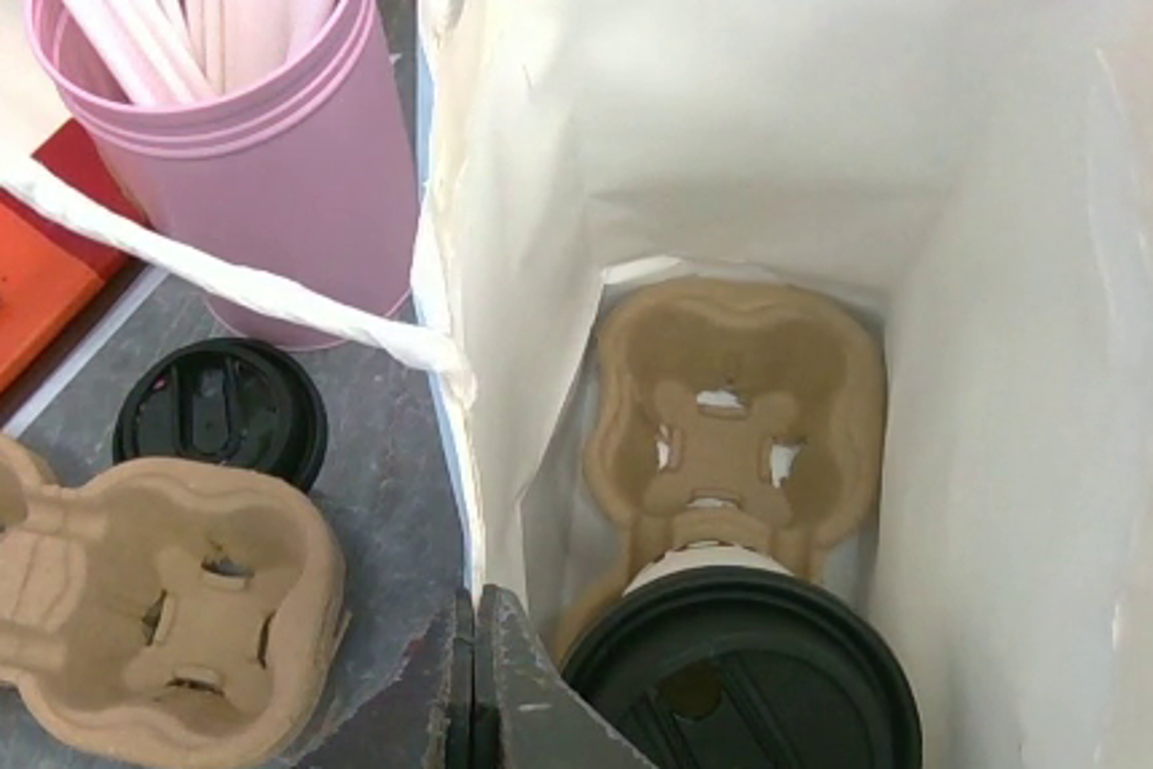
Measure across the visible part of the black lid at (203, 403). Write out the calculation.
Real span ~ 8.1 cm
Endpoints: (133, 394), (324, 421)
Apparent span = sqrt((324 - 133)**2 + (421 - 394)**2) = 193 px
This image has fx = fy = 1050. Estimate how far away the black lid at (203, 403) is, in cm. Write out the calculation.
Depth = focal length * real span / apparent span = 1050 * 8.1 / 193 = 44.1 cm
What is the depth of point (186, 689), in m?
0.387
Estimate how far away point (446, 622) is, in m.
0.131
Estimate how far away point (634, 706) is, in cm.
24.0
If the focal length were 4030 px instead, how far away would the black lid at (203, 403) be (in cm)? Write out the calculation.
Depth = focal length * real span / apparent span = 4030 * 8.1 / 193 = 169.1 cm
